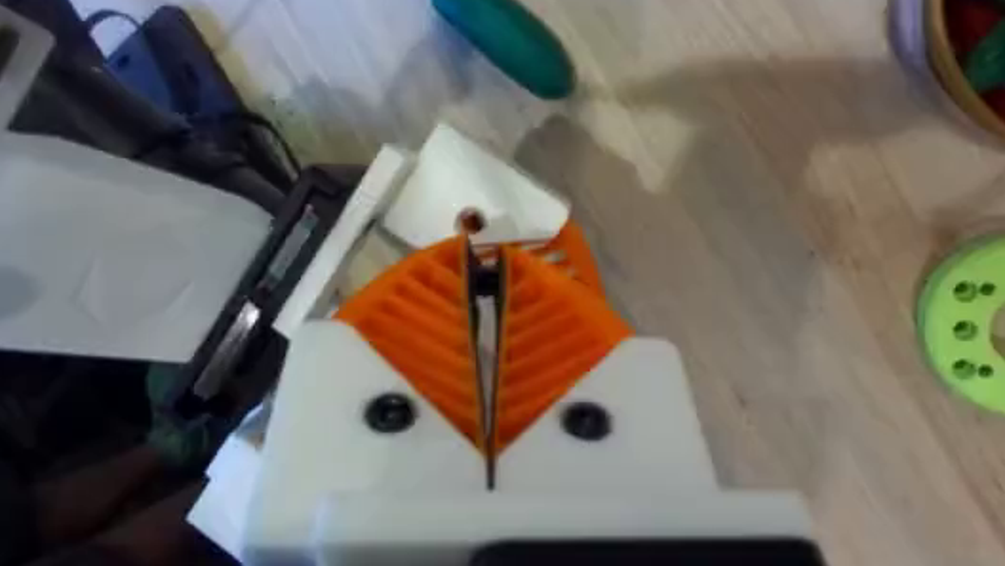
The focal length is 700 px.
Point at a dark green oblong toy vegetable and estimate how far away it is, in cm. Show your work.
Position in the image: (503, 31)
Edge pixels: (486, 56), (526, 10)
Size in the image = √((526 - 486)² + (56 - 10)²) = 61 px
True size ≈ 3.1 cm
Distance from the camera = focal length · true size / size in the image = 700 · 3.1 / 61 = 35.6 cm
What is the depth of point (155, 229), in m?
0.20
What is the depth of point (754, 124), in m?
0.36
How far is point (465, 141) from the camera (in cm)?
22.8
